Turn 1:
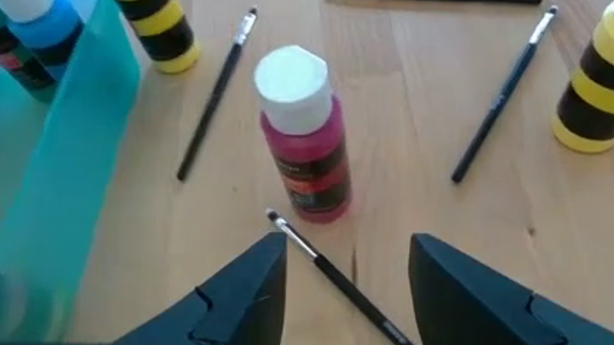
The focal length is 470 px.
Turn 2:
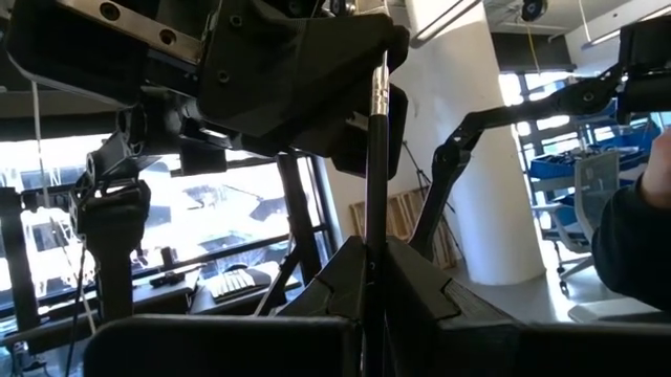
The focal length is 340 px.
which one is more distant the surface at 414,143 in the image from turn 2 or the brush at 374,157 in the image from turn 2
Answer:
the surface at 414,143 in the image from turn 2
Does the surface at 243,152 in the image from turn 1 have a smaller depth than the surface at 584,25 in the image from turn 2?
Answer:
yes
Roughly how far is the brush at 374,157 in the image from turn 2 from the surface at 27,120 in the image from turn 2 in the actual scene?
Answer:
367.4 cm
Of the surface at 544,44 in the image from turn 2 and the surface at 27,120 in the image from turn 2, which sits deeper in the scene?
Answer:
the surface at 544,44 in the image from turn 2
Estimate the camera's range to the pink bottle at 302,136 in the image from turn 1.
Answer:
18.2 cm
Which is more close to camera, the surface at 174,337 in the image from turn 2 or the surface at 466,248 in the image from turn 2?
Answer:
the surface at 174,337 in the image from turn 2
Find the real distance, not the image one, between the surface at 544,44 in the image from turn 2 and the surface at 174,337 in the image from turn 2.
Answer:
648.1 cm
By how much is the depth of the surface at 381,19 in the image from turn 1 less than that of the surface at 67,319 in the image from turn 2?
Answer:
60.7 cm
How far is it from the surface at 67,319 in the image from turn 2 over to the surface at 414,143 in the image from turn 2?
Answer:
327.2 cm
